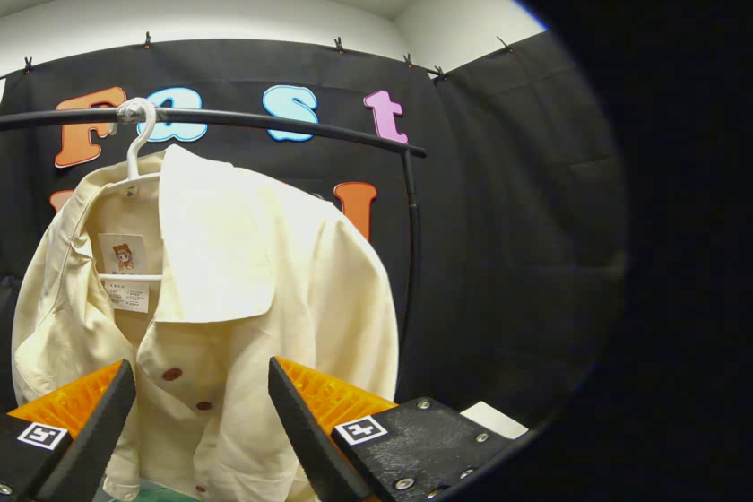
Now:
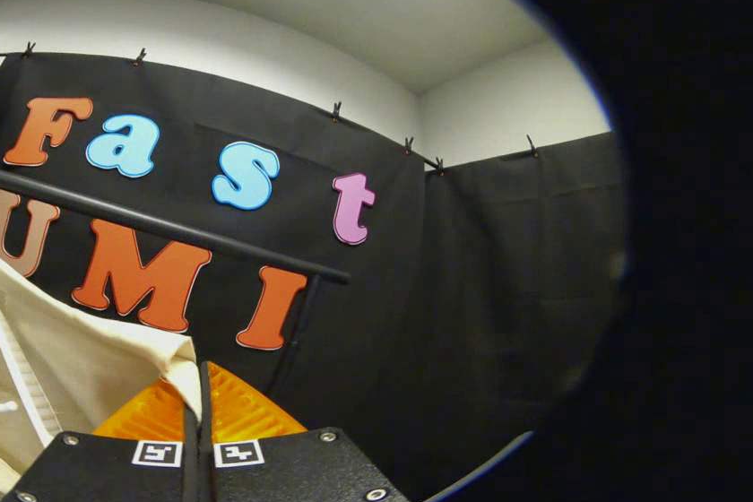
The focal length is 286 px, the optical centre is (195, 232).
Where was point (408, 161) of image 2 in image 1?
[414, 73]
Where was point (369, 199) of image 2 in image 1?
[398, 109]
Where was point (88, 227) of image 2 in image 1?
hidden
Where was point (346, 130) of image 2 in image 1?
[354, 58]
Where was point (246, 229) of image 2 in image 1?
[313, 158]
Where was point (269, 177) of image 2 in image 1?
[311, 109]
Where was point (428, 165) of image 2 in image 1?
[431, 73]
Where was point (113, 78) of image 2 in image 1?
[130, 64]
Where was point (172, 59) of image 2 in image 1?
[177, 35]
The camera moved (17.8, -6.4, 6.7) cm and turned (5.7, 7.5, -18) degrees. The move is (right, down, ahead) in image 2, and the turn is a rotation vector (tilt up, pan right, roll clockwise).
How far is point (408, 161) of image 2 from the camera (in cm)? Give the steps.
Match in image 1: (414, 73)
Lens distortion: too large to triangulate
Depth by eye: about 100.5 cm
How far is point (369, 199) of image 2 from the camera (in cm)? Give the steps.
Match in image 1: (398, 109)
Lens distortion: too large to triangulate
Depth by eye: about 94.9 cm
